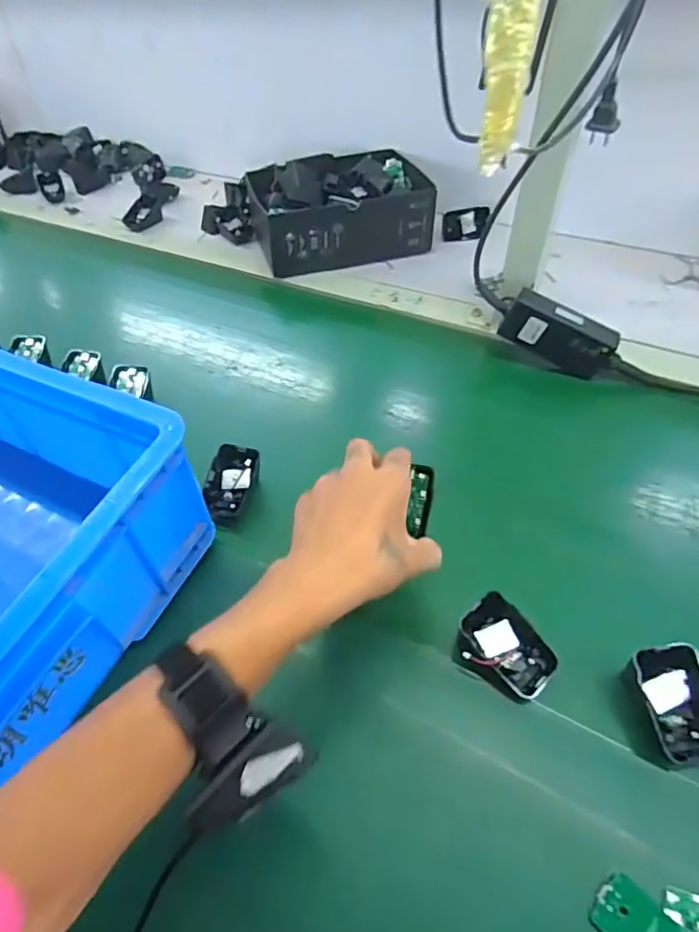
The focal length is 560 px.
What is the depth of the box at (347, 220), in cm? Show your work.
Edges: (252, 225), (436, 192)
True size ≈ 28.0 cm
Size in pixels = sqrt((436 - 252)^2 + (225 - 192)^2) = 187 px
Distance from the camera = focal length * true size / size in pixels = 560 * 28.0 / 187 = 83.9 cm
